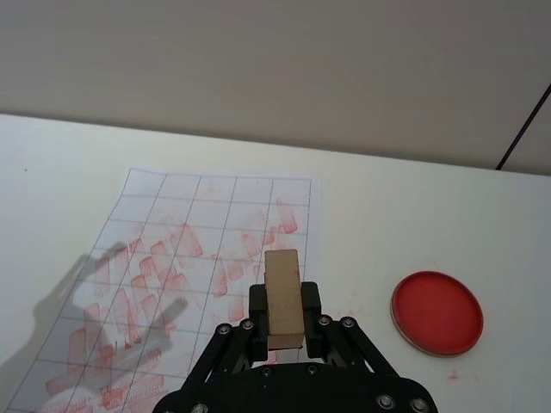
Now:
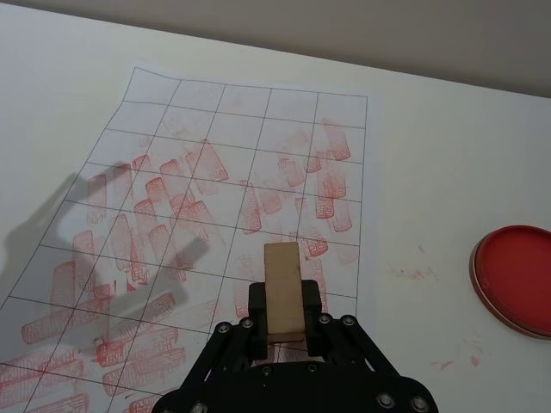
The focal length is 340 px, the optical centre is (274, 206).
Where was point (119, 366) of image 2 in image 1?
[119, 408]
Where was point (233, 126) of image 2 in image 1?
[207, 210]
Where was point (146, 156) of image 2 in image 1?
[140, 239]
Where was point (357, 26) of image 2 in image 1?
[300, 125]
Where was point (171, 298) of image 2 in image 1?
[159, 352]
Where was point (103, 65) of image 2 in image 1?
[106, 167]
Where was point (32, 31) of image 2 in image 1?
[51, 143]
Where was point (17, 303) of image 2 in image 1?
[42, 364]
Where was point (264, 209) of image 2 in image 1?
[230, 276]
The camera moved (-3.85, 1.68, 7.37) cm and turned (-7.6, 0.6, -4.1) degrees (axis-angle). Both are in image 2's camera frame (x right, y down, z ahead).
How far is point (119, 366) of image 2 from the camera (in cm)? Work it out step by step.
In image 1: (119, 408)
Lens distortion: small
With the camera's turn undone = (119, 408) rotated by (7.6, -0.6, 4.1) degrees = (113, 341)
Parallax in y = 341 - 366 = -25 px
Pixels from centre = 341 - 206 = 135 px
Depth = (focal length * move down - pixels from centre * move ahead) / parallax = (340 * 1.68 - 135 * 7.37) / (-25) = (571.2 - 994.95) / (-25) = -423.75 / (-25) = 16.9 cm
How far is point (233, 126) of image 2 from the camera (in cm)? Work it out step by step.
In image 1: (207, 210)
Lens distortion: small
With the camera's turn undone = (207, 210) rotated by (7.6, -0.6, 4.1) degrees = (204, 160)
Parallax in y = 160 - 126 = 34 px
Pixels from centre = 160 - 206 = -46 px
Depth = (focal length * move down - pixels from centre * move ahead) / parallax = (340 * 1.68 - (-46) * 7.37) / 34 = (571.2 - (-339.02)) / 34 = 910.22 / 34 = 26.8 cm
